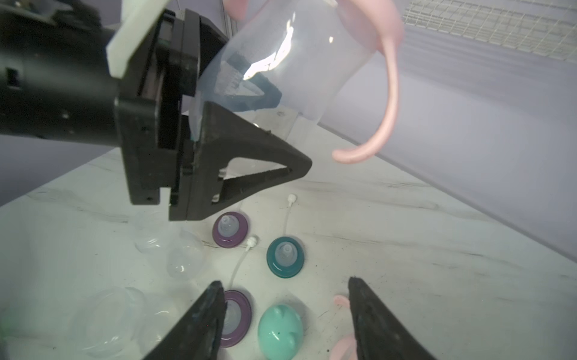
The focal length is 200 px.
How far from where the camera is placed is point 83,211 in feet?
1.38

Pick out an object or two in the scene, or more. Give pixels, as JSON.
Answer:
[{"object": "clear baby bottle", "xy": [281, 62]}, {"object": "pink two-handled ring", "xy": [390, 93]}]

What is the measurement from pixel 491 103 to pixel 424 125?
0.370ft

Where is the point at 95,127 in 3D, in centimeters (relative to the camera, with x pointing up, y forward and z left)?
(2.1, 9.4, 8.8)

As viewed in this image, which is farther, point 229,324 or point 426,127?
point 426,127

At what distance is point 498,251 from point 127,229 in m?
0.74

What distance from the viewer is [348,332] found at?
0.31m

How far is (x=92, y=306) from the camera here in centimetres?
32.1

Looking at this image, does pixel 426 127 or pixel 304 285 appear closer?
pixel 304 285

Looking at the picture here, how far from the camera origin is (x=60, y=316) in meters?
0.31

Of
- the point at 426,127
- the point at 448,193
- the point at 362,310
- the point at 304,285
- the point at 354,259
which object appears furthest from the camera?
the point at 448,193

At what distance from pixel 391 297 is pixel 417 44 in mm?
445

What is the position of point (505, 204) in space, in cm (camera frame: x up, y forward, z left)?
(-6.0, 44.7, -48.9)

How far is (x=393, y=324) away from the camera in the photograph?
0.217 ft

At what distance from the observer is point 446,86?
0.40 metres

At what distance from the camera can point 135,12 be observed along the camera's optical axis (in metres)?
0.08

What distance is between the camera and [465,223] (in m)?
0.43

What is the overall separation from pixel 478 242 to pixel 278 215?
0.41 metres
